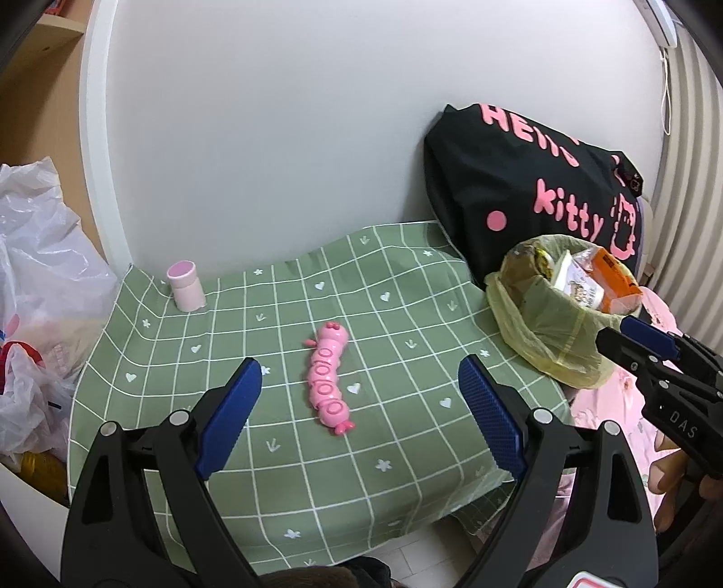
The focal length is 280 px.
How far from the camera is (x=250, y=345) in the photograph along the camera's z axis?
338 mm

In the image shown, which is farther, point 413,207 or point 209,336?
point 413,207

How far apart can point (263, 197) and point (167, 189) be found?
0.523 ft

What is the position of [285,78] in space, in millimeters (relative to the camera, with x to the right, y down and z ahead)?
(-104, -302, 301)

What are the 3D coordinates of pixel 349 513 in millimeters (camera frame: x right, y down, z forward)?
(-8, 196, 186)

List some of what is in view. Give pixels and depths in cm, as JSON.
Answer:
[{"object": "green checked cloth", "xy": [280, 434], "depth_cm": 24.5}, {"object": "pink caterpillar toy", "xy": [330, 380], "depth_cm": 28.5}, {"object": "pink cylinder", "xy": [185, 287], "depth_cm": 35.6}, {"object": "yellow-green bag", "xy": [556, 317], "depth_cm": 29.1}]

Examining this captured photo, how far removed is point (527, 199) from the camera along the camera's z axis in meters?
0.396

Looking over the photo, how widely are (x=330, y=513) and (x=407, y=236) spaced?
413 millimetres

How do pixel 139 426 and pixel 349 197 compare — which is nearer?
pixel 139 426

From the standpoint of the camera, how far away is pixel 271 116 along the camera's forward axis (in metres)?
0.331

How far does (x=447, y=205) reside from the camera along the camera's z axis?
0.427m

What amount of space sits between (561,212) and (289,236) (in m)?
0.505

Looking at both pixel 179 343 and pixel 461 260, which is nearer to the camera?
pixel 179 343

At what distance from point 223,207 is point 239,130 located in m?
0.123

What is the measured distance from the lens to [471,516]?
0.407 metres

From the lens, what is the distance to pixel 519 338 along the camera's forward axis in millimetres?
329

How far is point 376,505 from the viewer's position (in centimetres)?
19.3

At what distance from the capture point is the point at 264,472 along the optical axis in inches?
8.19
